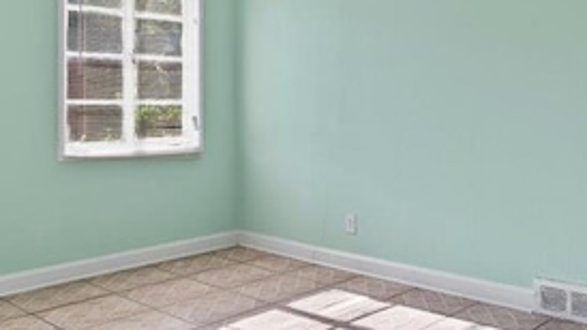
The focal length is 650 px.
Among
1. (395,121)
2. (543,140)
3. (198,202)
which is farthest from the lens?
(198,202)

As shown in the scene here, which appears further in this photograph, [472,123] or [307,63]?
[307,63]

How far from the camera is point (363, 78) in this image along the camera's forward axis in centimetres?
448

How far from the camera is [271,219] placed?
5.34 meters

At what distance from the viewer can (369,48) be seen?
4.41 metres

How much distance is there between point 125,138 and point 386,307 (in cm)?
232

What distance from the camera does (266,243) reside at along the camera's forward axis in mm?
5387

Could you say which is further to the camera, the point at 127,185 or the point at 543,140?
the point at 127,185

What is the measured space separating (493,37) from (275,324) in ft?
6.65

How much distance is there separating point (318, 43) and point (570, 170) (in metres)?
2.18

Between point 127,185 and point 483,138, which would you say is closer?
point 483,138

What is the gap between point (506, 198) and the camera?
3668 millimetres

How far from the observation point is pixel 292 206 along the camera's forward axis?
5.13m

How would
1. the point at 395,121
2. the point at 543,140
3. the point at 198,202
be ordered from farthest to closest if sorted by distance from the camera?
1. the point at 198,202
2. the point at 395,121
3. the point at 543,140

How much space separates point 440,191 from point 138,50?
247 cm

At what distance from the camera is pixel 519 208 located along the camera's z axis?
361 cm

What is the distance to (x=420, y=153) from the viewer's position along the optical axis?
13.6 feet

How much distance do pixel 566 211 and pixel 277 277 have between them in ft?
6.74

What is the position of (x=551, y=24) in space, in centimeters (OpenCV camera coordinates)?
(142, -77, 334)

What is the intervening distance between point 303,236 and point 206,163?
3.27 ft

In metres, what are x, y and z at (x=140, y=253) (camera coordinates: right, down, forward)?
(-1.05, 0.62, 5.10)

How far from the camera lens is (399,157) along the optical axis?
14.1 ft

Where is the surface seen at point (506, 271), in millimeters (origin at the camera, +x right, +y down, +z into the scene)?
(1249, 626, 3717)
